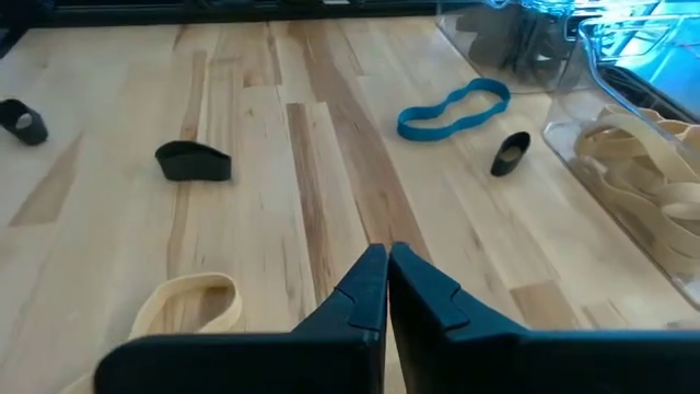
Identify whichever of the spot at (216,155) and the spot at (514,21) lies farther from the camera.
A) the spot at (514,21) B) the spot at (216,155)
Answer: A
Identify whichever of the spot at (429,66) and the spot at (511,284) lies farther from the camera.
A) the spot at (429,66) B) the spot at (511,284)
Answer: A
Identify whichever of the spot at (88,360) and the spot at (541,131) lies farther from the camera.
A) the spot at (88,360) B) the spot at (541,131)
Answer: B
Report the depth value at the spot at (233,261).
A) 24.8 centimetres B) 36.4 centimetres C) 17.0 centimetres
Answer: A
